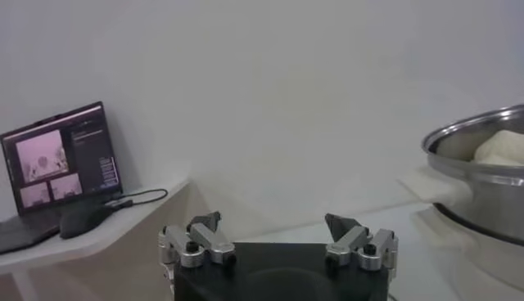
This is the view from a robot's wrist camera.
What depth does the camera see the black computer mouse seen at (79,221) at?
475 millimeters
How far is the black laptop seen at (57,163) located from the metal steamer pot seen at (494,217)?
936 millimeters
